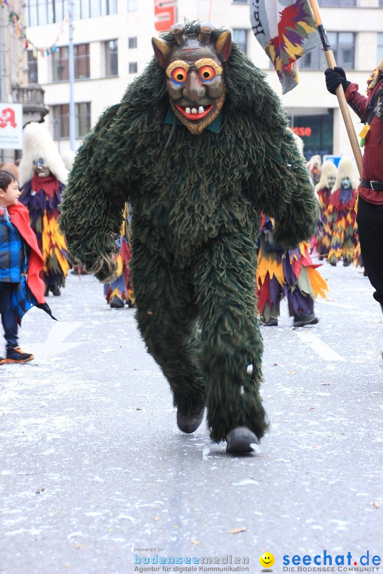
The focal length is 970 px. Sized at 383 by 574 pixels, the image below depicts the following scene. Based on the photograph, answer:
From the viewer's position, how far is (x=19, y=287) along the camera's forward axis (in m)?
7.51

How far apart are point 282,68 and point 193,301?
79.0 inches

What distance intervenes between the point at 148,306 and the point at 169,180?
619mm

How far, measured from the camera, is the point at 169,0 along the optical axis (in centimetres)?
4716

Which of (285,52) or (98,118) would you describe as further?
(285,52)

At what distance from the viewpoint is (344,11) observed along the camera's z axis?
48062 millimetres

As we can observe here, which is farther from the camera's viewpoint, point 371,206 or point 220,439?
point 371,206

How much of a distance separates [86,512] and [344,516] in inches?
37.1

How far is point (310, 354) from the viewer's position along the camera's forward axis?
296 inches

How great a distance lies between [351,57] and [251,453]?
46.8m

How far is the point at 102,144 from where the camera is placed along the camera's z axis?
4.47 meters

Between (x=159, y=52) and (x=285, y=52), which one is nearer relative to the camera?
(x=159, y=52)

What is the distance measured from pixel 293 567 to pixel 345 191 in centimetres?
1597

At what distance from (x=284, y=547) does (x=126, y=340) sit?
5.41 meters

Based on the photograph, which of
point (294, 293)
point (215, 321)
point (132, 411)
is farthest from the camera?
point (294, 293)

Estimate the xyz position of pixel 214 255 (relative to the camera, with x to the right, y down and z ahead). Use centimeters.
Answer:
(10, -14, 431)

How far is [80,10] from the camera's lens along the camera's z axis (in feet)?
179

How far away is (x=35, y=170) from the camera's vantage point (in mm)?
12266

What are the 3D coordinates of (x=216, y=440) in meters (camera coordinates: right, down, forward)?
(0.11, 0.69, 4.30)

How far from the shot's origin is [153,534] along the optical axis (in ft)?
10.9

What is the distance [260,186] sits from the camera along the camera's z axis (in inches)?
174

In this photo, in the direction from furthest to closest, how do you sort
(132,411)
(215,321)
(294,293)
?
1. (294,293)
2. (132,411)
3. (215,321)

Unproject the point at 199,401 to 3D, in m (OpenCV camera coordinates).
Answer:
(0.04, 0.56, 4.74)
